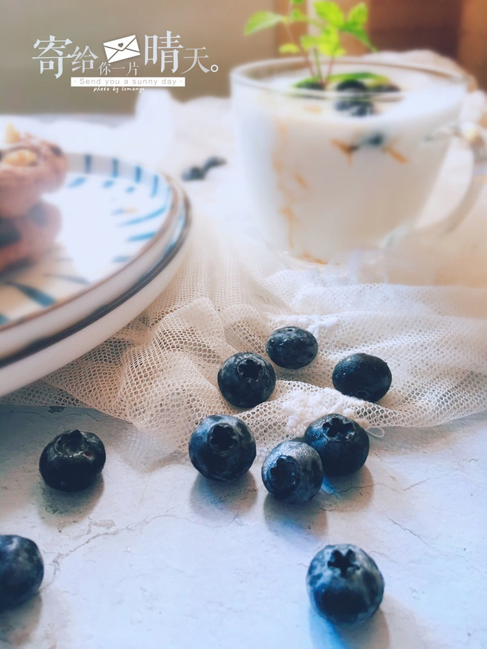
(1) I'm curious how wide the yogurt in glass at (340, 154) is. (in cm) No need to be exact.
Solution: 7 centimetres
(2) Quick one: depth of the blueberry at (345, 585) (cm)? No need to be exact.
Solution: 20 centimetres
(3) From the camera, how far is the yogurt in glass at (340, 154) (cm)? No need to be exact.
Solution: 30 centimetres
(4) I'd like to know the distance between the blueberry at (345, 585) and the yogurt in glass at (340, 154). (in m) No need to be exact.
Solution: 0.15 metres
